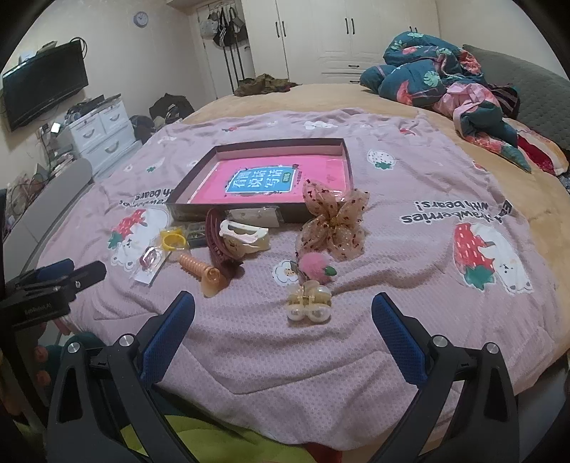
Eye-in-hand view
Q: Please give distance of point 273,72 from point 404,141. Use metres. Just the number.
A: 2.466
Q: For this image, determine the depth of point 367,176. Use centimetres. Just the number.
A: 36.9
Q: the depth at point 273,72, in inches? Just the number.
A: 84.5
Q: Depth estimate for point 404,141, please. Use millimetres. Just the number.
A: 449
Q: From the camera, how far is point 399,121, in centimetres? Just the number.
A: 56.7
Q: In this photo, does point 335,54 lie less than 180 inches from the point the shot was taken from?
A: yes
